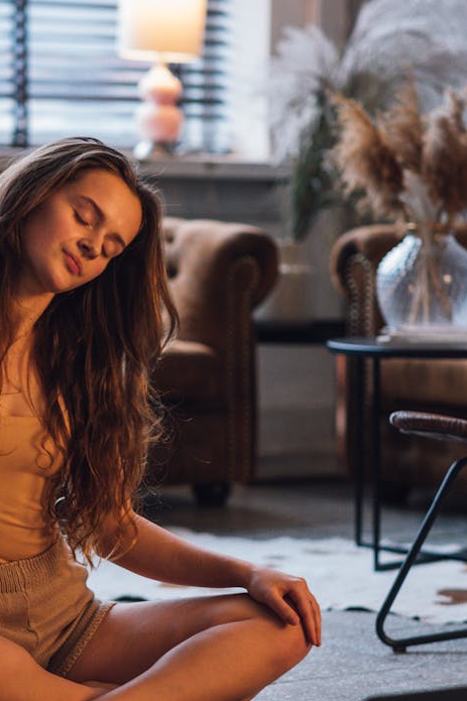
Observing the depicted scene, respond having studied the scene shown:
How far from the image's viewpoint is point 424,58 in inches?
214

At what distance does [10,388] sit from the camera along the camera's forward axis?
2.10 m

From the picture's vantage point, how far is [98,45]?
5.79 m

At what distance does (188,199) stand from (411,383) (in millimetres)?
1547

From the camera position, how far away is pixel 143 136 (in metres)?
5.47

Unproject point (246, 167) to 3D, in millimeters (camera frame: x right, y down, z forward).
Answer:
(44, -634, 5810)

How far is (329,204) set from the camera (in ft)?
18.3

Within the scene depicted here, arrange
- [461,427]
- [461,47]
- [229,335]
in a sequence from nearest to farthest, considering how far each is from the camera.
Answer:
[461,427] → [229,335] → [461,47]

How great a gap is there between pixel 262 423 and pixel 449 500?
1245mm

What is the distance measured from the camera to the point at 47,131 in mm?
5713

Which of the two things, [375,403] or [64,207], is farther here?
[375,403]

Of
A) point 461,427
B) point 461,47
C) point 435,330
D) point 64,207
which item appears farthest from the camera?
point 461,47

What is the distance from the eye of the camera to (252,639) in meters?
2.06

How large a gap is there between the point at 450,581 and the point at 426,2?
268cm

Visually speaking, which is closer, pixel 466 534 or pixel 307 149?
pixel 466 534

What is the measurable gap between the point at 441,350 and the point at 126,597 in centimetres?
92

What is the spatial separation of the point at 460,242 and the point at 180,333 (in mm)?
863

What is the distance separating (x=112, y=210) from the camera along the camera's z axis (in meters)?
2.03

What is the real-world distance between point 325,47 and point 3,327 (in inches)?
142

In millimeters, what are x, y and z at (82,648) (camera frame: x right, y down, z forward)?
(-193, 383, 2134)

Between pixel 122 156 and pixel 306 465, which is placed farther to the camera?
pixel 306 465

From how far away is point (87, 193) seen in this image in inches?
79.7

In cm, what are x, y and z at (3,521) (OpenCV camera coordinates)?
(-28, 21, 205)
